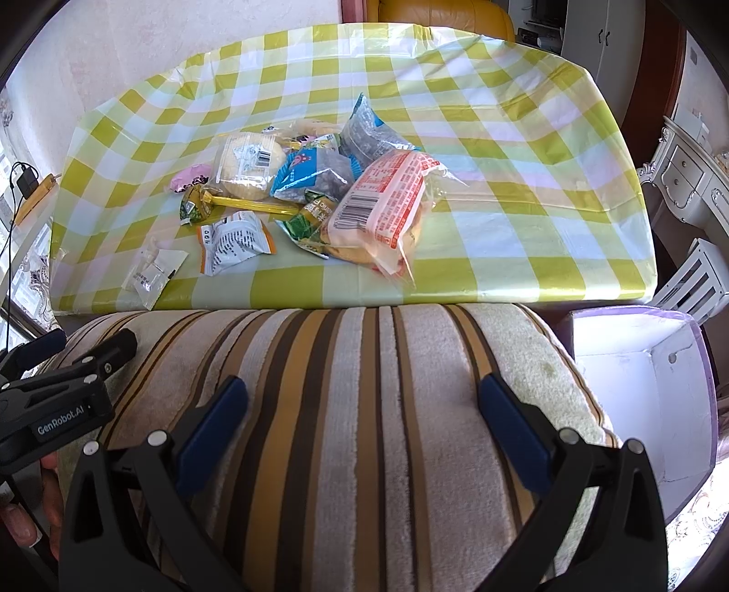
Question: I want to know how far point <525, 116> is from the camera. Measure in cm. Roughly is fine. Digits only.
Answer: 32

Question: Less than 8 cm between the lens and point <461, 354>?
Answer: No

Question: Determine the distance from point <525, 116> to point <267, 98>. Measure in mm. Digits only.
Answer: 476

